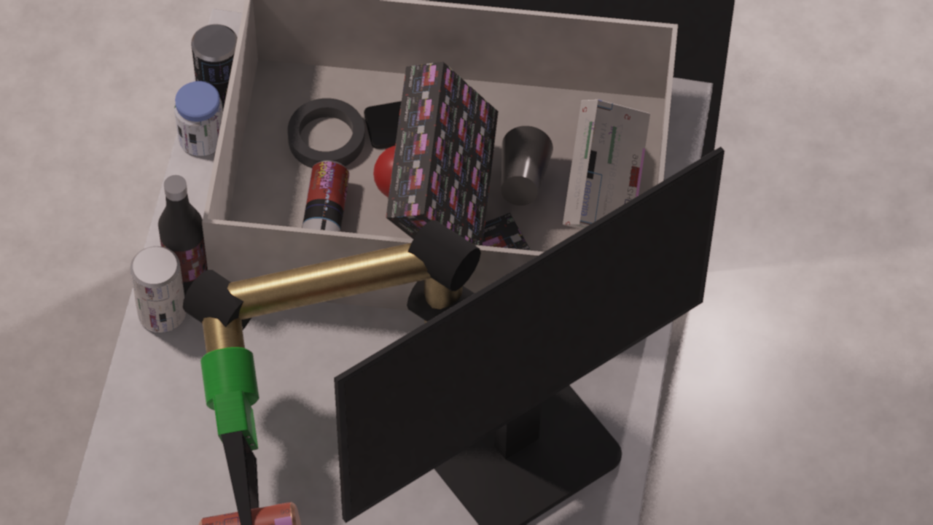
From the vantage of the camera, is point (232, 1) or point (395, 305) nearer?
point (395, 305)

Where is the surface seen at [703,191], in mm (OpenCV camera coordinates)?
(291, -88, 3615)

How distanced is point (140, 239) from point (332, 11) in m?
1.11

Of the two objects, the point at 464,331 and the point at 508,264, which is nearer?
the point at 464,331

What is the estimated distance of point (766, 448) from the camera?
16.046ft

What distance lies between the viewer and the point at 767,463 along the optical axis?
487.5cm

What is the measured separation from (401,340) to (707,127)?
140.8cm

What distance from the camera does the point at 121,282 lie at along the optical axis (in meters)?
5.06

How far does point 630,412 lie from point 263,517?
0.56 meters

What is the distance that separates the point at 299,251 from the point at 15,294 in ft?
4.14

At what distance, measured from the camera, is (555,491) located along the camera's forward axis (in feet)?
12.61

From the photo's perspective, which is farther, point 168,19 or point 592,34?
point 168,19

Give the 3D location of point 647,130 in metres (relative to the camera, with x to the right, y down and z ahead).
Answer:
(0.247, -0.180, 4.004)

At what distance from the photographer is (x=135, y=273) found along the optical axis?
388.8 centimetres

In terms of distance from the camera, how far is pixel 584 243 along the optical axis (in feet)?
11.54

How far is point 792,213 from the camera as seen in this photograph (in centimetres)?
514.5

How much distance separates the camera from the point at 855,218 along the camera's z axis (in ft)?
16.86
